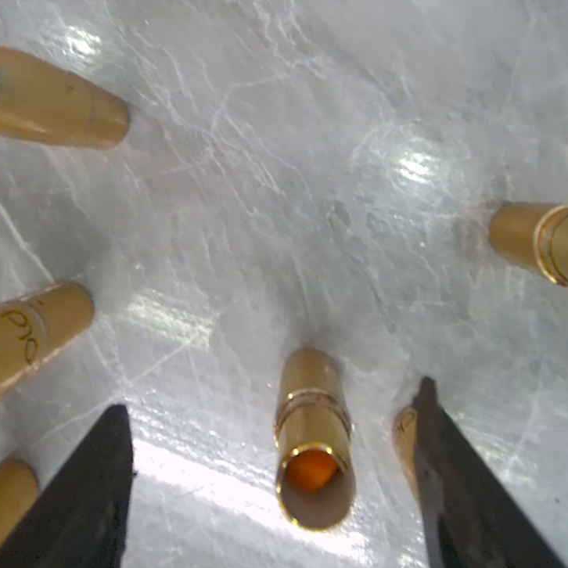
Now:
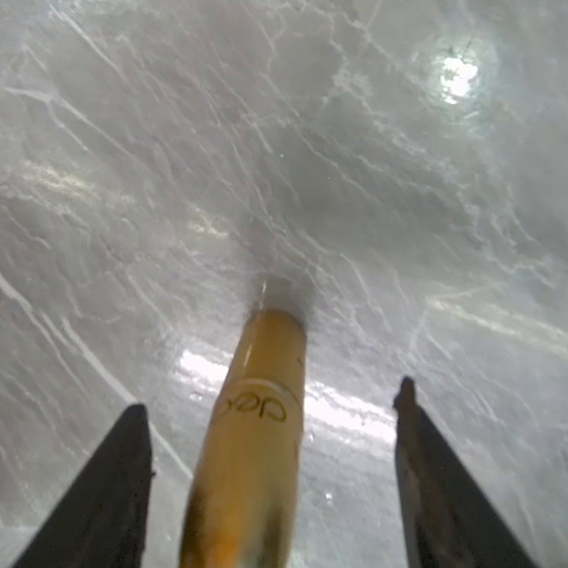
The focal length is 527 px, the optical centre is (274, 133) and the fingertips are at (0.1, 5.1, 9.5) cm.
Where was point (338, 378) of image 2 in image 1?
[153, 154]
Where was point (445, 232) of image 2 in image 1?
[243, 33]
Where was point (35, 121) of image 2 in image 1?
out of view
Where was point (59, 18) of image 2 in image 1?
out of view
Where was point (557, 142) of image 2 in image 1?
out of view
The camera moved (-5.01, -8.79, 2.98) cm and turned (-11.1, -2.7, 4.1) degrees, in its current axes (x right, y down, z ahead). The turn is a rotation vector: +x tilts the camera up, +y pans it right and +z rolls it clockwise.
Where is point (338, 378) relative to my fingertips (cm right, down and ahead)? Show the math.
Match in image 1: (153, 154)
Lens distortion: small
Without the rotation = (153, 154) rotated by (11.1, 2.7, -4.1) degrees = (176, 59)
Shift in y = 59 − 378 = -319 px
Pixels from centre = 59 − 133 = -74 px
Depth = (focal length × move down − pixels from centre × move ahead) / shift = (527 × (-8.79) − (-74) × 2.98) / (-319) = (-4632.33 − (-220.52)) / (-319) = -4411.81 / (-319) = 13.8 cm
Right of the camera ≈ 1.7 cm
Down from the camera ≈ 6.0 cm
Offset = (right, down, depth) − fingertips = (1.7, 6.0, 13.8) − (0.1, 5.1, 9.5) = (1.6, 0.9, 4.3) cm
Would the fingertips close on that exact spot? no
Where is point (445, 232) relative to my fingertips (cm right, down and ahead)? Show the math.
Match in image 1: (243, 33)
Lens distortion: small
Without the rotation = (243, 33) rotated by (11.1, 2.7, -4.1) degrees = (256, -76)
Shift in y = -76 − 232 = -308 px
Pixels from centre = -76 − 133 = -209 px
Depth = (focal length × move down − pixels from centre × move ahead) / shift = (527 × (-8.79) − (-209) × 2.98) / (-308) = (-4632.33 − (-622.82)) / (-308) = -4009.51 / (-308) = 13.0 cm
Right of the camera = (x − centre x) × depth / focal length = (445 − 274) × 13.0 / 527 = 4.2 cm
Down from the camera = (y − centre y) × depth / focal length = (232 − 133) × 13.0 / 527 = 2.4 cm
Offset = (right, down, depth) − fingertips = (4.2, 2.4, 13.0) − (0.1, 5.1, 9.5) = (4.1, -2.7, 3.5) cm
Would the fingertips close on that exact spot? no
